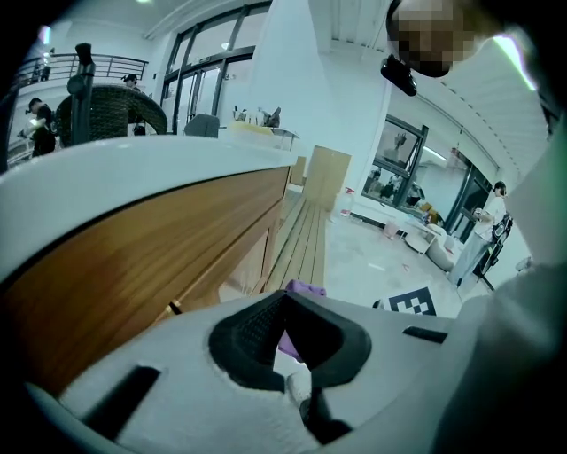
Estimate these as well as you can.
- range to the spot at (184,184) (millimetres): 66
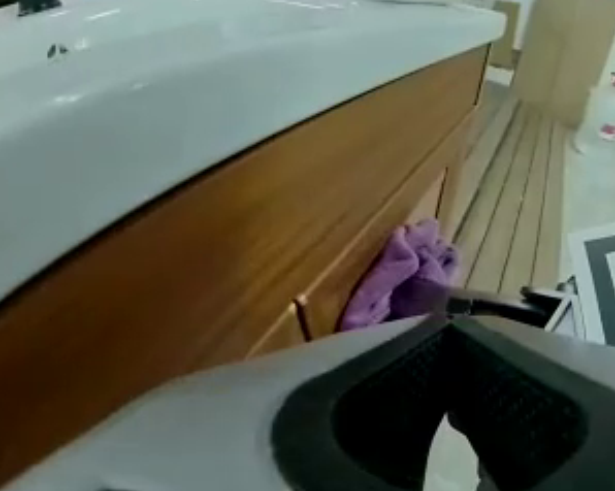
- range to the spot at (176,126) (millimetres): 67
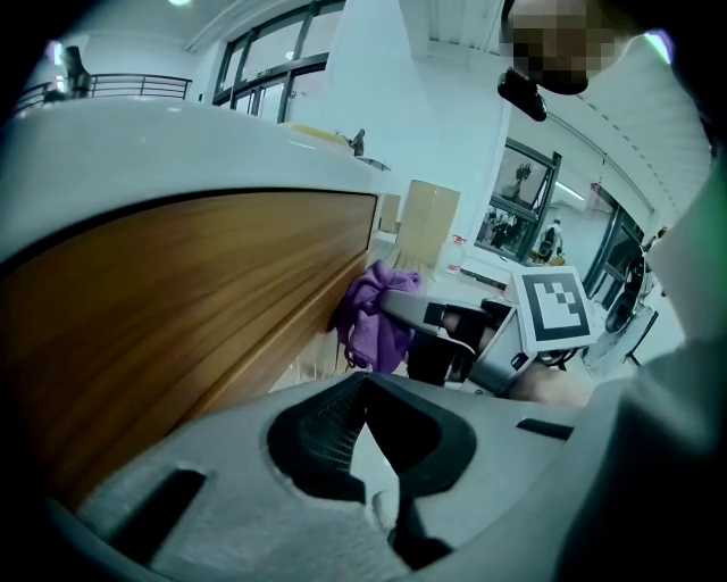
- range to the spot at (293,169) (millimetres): 64
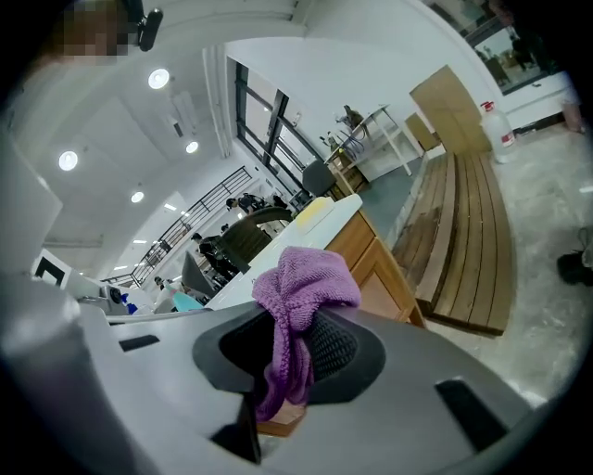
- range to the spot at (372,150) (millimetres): 1644
